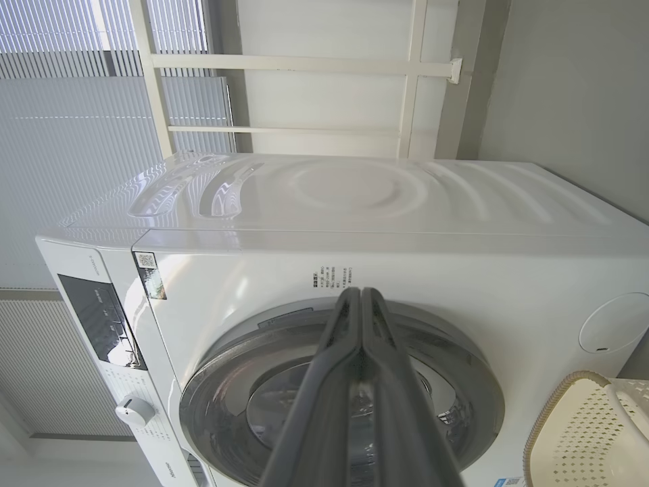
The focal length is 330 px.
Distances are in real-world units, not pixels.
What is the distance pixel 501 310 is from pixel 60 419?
8.288 ft

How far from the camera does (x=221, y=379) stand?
41.8 cm

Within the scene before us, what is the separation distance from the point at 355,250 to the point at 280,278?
0.304ft

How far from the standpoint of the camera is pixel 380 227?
0.413 metres

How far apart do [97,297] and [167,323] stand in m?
0.092

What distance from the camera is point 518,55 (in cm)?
74.5

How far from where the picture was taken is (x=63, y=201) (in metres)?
1.312

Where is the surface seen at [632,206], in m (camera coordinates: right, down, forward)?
(0.465, -0.056, 0.451)

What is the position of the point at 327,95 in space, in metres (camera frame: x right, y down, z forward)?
(0.011, -0.475, 1.053)

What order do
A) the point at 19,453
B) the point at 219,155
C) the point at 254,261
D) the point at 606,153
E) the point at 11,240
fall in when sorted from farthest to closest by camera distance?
the point at 19,453 > the point at 11,240 > the point at 219,155 > the point at 606,153 > the point at 254,261

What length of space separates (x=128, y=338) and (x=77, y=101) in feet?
3.534

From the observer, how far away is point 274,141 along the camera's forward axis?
45.18 inches

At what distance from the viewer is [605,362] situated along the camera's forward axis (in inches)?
16.76

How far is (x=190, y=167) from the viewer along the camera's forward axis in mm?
627

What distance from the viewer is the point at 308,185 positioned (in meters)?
0.546

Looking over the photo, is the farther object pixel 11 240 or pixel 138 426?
pixel 11 240

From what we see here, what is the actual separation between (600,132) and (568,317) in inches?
13.49

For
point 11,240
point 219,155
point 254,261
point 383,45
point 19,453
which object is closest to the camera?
point 254,261

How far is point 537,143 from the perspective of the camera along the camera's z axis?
2.246 ft

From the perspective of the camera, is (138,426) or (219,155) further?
(219,155)

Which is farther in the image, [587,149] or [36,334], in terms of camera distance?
[36,334]

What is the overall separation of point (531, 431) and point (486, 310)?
276 millimetres

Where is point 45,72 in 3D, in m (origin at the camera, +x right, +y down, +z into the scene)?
(-0.912, -0.559, 1.101)
